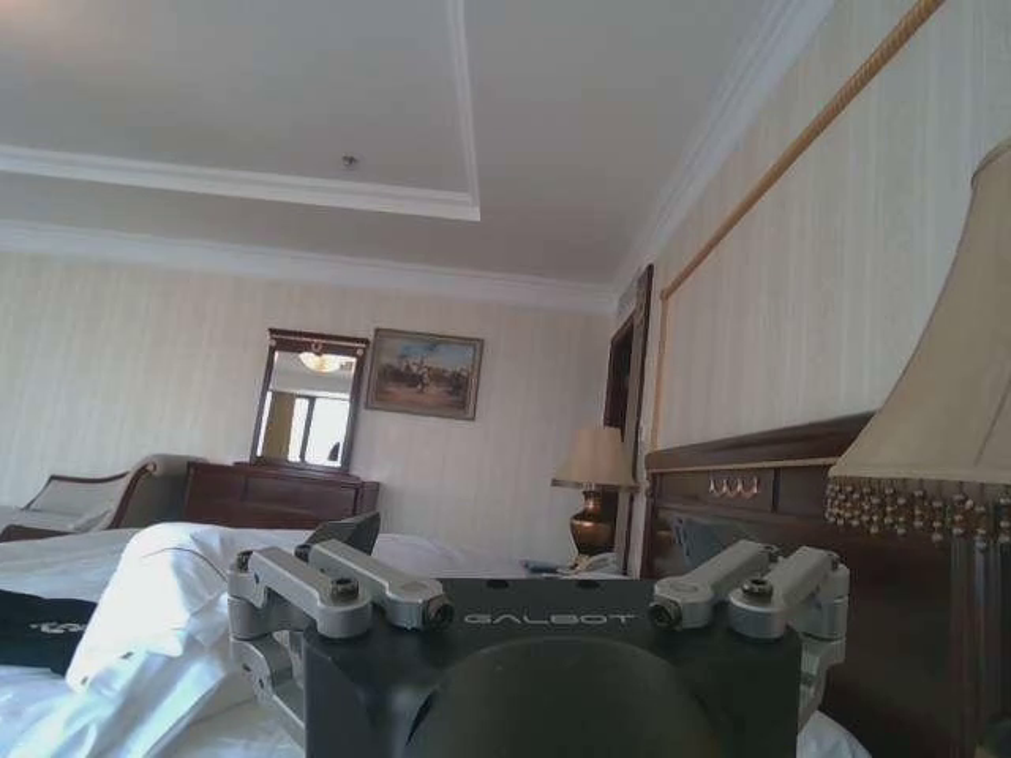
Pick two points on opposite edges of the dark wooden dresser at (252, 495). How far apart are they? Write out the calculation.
True span: about 117.7 cm
Endpoints: (186, 492), (377, 501)
Span in pixels = sqrt((377 - 186)^2 + (501 - 492)^2) = 191 px
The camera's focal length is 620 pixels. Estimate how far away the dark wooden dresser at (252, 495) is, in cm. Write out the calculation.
Distance from the camera = focal length * true span / span in pixels = 620 * 117.7 / 191 = 382.1 cm
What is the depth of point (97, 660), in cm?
83.3
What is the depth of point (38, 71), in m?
2.80
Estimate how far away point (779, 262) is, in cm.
166.7
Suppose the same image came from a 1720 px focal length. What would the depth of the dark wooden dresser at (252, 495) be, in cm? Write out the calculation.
Distance from the camera = focal length * true span / span in pixels = 1720 * 117.7 / 191 = 1059.9 cm
